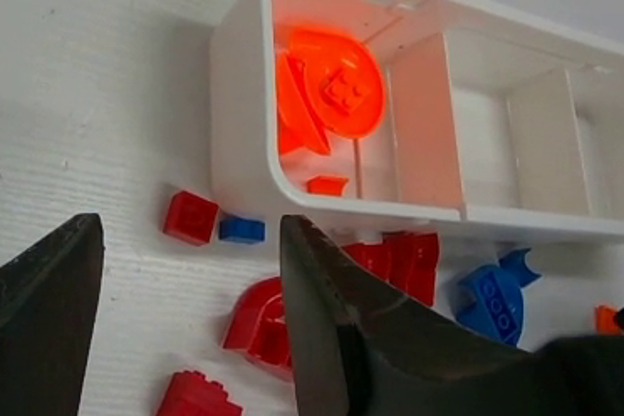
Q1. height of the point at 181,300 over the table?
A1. roughly 0 millimeters

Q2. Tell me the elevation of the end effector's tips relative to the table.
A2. roughly 99 millimeters

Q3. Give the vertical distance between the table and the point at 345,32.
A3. roughly 23 millimeters

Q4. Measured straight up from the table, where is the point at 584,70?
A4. roughly 42 millimeters

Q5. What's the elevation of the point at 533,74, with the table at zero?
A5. roughly 28 millimeters

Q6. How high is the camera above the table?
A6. roughly 233 millimeters

